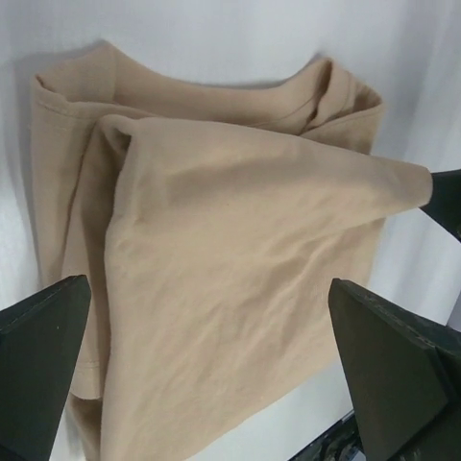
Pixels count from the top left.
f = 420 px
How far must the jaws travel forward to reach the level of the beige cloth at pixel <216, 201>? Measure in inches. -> Approximately 2 in.
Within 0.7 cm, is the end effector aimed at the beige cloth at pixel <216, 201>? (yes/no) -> No.
